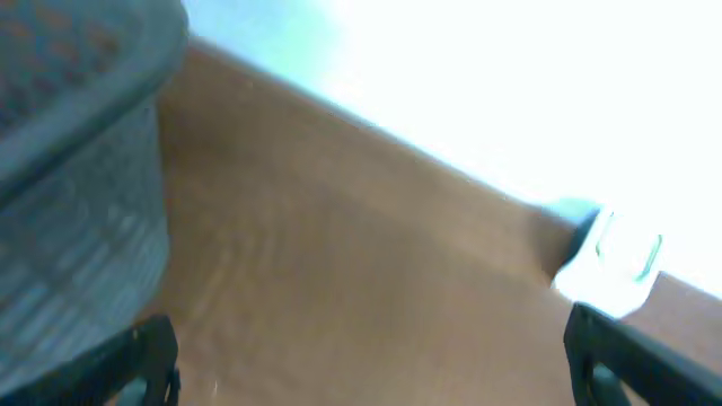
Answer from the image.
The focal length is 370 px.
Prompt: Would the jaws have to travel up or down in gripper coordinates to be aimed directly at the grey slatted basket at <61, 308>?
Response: down

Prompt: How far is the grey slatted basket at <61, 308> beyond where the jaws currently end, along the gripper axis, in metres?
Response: around 0.091 metres

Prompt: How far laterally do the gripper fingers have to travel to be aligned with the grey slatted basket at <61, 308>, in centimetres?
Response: 17.4 centimetres left

